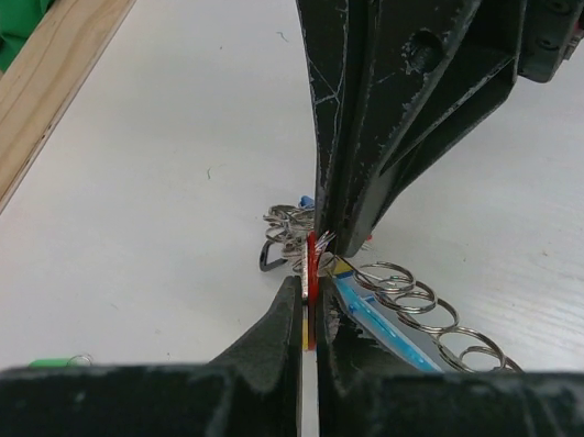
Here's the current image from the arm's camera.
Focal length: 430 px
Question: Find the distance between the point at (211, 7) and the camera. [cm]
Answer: 41.2 cm

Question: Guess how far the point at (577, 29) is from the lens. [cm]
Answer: 11.4 cm

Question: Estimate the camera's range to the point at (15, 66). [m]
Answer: 0.382 m

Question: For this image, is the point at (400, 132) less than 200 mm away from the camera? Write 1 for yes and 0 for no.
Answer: 1

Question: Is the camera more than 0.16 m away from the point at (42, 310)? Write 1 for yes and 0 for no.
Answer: 1

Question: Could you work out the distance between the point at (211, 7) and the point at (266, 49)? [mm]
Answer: 89 mm

